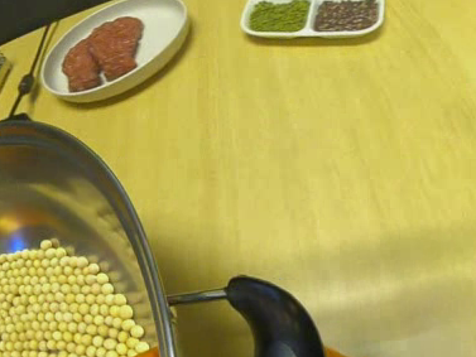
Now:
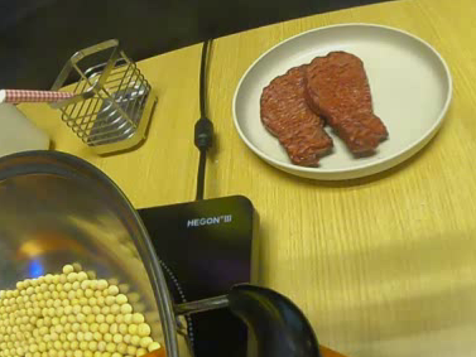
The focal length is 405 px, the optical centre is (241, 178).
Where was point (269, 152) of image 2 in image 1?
[60, 89]
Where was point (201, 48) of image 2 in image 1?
[46, 28]
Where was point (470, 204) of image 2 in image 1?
[179, 108]
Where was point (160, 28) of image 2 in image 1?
[15, 15]
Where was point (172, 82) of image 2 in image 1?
[23, 55]
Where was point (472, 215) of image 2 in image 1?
[179, 114]
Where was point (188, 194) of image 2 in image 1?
hidden
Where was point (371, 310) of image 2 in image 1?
hidden
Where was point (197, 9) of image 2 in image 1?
out of view
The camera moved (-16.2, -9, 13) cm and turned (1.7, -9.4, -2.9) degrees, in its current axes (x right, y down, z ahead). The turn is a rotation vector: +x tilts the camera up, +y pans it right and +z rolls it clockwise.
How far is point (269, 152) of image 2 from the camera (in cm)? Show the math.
Same point in image 1: (60, 89)
Lens distortion: too large to triangulate
Depth by eye ≈ 35.4 cm
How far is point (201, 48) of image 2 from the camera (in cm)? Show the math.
Same point in image 1: (46, 28)
Lens distortion: too large to triangulate
Depth by eye ≈ 52.4 cm
